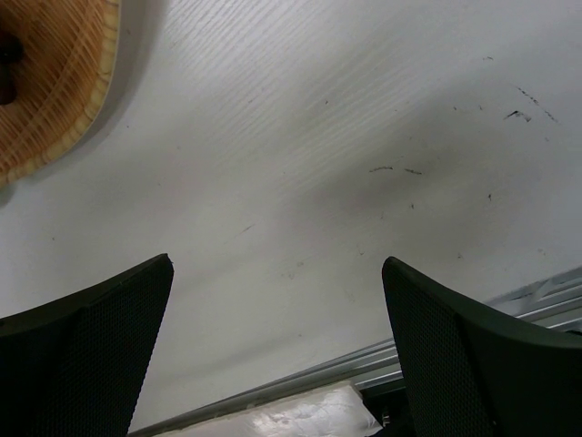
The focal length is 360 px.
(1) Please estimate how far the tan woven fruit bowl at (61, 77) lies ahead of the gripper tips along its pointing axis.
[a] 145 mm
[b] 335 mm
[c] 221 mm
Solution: a
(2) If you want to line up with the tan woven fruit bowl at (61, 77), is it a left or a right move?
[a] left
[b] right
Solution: a
